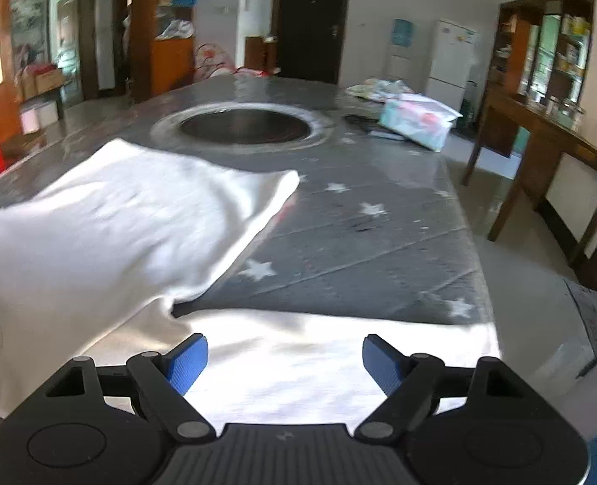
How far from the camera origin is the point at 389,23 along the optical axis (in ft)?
10.789

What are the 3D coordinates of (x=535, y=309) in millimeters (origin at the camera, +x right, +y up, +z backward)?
(1171, -305, -1178)

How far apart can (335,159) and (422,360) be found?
1.171 feet

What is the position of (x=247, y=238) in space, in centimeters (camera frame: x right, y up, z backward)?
(-3.9, 0.3, -23.9)

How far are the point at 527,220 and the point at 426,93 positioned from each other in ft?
7.383

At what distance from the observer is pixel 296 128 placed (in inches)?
20.58

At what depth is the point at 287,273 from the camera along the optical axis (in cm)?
22.7

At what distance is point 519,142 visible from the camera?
3122mm

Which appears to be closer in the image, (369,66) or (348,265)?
(348,265)

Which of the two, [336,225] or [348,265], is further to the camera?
[336,225]

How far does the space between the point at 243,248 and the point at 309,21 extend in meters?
4.628

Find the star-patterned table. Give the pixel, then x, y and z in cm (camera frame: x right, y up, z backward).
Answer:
(369, 233), at (6.4, 0.8, -27.8)

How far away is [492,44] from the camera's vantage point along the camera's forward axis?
295.3cm

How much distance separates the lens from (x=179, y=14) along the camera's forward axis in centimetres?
285.7

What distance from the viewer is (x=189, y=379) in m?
0.099

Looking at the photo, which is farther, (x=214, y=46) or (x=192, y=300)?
(x=214, y=46)

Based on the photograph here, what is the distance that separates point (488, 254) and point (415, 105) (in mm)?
1323

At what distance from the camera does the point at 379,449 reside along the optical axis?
0.047 meters
